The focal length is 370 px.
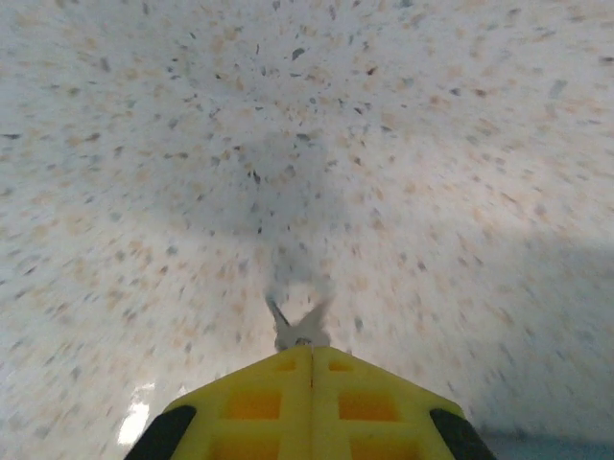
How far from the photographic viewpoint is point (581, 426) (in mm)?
144

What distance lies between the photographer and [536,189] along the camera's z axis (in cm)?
12.7

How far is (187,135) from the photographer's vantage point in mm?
117

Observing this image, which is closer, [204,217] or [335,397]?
[335,397]

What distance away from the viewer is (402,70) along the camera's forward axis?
11.8cm

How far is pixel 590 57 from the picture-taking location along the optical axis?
0.398ft

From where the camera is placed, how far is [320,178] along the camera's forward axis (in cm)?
12.2

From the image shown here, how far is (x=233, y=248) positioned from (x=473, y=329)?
0.09m

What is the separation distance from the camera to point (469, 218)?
127 mm

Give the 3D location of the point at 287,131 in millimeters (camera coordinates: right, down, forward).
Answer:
(-6, -31, 119)

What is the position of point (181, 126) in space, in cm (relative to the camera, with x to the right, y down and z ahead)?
(-3.9, -3.2, 11.7)

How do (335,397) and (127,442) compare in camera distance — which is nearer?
(335,397)

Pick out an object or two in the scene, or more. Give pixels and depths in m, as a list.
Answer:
- key [299, 326]: 0.130 m

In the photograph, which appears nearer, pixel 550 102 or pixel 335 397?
pixel 335 397

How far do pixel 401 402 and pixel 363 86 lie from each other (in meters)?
0.09

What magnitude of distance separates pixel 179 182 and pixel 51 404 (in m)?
0.09

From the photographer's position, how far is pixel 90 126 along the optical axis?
115 millimetres

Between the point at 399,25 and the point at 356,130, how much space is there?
3.5cm
